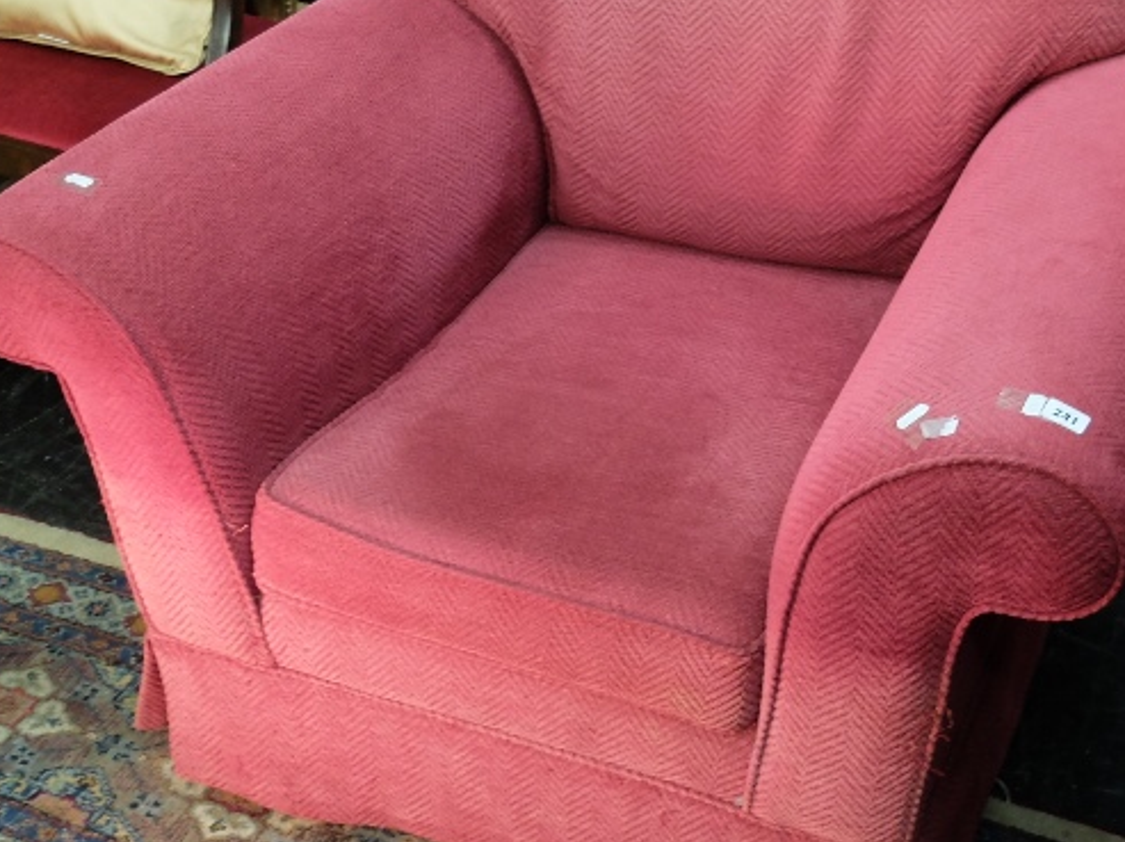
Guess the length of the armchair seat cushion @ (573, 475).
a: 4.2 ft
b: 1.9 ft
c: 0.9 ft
b
